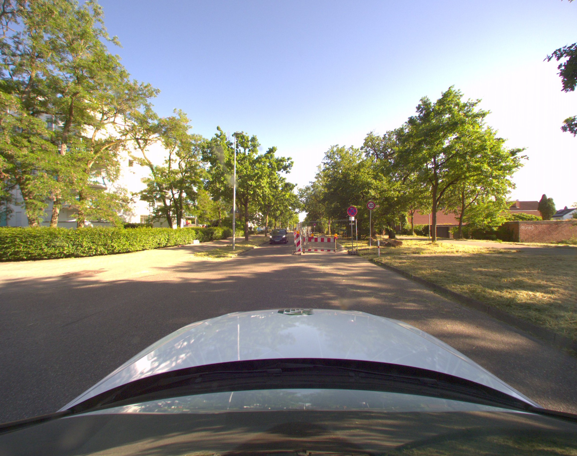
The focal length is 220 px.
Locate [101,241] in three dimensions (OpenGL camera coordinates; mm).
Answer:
(-10491, -813, -11849)

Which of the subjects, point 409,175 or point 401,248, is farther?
point 409,175

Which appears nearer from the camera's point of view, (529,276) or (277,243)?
(529,276)

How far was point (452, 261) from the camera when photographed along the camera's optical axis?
8.58m

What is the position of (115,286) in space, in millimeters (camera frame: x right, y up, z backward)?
(-5182, -1719, -6333)

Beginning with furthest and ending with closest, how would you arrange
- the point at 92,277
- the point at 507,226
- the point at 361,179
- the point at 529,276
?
the point at 507,226
the point at 361,179
the point at 92,277
the point at 529,276

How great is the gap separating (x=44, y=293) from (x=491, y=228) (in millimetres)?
35099

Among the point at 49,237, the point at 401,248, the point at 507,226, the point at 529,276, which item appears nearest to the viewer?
the point at 529,276

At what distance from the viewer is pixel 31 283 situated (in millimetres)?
6863

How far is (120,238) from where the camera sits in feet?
41.5

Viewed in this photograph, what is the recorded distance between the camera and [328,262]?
9718mm

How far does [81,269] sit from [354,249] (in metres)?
13.9

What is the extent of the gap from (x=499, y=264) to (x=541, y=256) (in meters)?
3.83

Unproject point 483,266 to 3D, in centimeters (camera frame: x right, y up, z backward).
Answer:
(644, -133, -728)

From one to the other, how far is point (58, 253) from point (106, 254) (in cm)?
199

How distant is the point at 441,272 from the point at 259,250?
12.4 m

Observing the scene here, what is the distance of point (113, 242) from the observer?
1233 cm

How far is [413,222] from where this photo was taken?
41672 mm

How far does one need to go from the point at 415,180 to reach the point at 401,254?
5.99m

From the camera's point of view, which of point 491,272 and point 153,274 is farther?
point 153,274

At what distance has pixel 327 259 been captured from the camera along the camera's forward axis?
10859mm

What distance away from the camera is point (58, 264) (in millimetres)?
9725

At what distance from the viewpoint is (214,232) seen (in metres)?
25.6
